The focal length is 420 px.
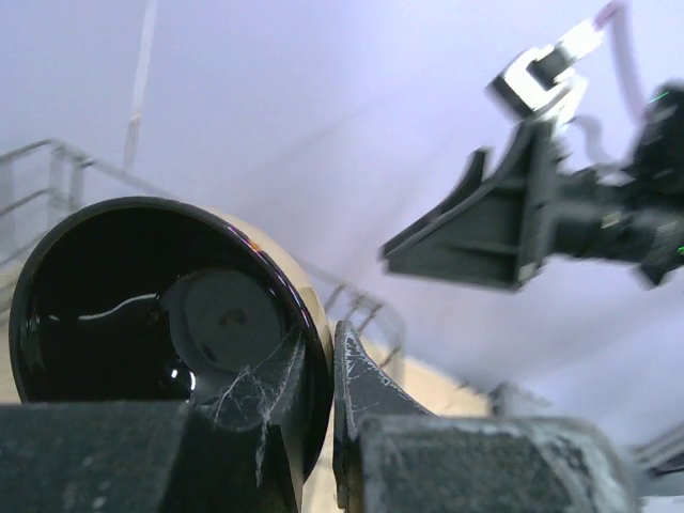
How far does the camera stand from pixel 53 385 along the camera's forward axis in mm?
137

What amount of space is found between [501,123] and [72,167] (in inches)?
21.51

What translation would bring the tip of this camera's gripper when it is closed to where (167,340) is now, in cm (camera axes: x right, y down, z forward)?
(-6.5, 0.8, 1.9)

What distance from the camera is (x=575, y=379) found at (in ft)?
2.321

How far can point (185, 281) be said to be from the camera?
167mm

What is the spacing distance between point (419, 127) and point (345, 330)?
46.1cm

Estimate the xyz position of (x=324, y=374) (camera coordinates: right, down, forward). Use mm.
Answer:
(-5, 26, 94)

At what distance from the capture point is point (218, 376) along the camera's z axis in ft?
0.566

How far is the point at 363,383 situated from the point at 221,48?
560 mm

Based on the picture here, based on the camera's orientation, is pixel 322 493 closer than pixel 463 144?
Yes

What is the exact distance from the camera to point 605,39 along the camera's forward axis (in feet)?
1.475

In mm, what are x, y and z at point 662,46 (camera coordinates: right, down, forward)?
(339, -230, 444)

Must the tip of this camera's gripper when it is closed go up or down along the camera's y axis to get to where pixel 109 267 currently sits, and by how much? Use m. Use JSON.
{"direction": "up", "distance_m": 0.022}

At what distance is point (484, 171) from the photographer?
33.7 centimetres

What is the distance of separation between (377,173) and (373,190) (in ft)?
0.086

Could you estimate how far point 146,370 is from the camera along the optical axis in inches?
6.35

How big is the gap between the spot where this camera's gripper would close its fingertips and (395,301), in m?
0.552

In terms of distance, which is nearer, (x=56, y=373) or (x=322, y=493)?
(x=322, y=493)

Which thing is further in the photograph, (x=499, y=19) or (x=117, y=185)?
(x=117, y=185)

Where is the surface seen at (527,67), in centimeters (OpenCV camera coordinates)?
(12.1, -13.0, 27.8)

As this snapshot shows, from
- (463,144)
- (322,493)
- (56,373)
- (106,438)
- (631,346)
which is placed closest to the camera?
(106,438)

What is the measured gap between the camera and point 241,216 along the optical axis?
25.97 inches

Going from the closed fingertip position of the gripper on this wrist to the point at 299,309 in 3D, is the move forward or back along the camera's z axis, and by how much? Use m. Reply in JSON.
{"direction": "back", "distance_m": 0.032}

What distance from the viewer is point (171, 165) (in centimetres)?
63.6

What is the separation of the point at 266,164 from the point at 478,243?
16.80 inches

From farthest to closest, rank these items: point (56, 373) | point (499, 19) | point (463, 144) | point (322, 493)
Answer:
point (463, 144) → point (499, 19) → point (56, 373) → point (322, 493)

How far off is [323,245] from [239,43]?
302 millimetres
